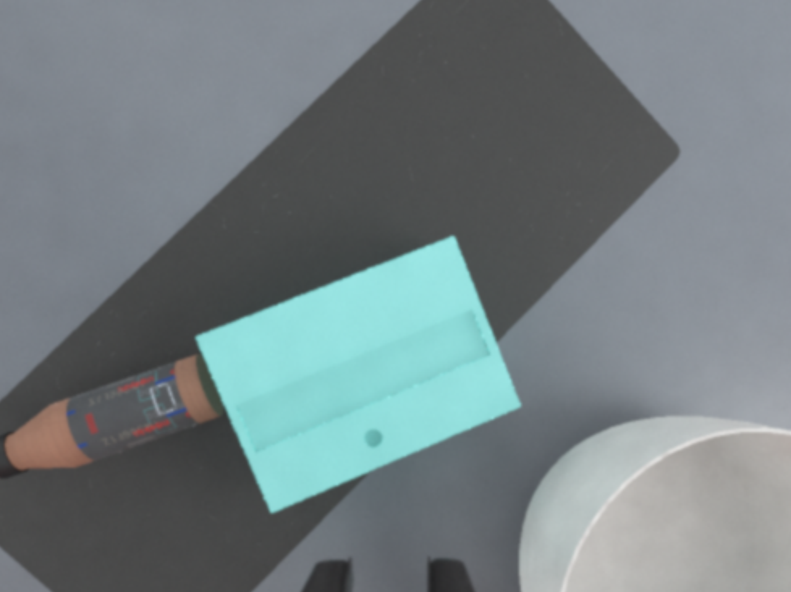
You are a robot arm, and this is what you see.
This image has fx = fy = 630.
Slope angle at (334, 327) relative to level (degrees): 0 deg
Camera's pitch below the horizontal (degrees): 85 deg
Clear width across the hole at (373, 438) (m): 0.012 m
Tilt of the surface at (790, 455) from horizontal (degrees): 85 deg
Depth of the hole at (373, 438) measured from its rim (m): 0.005 m
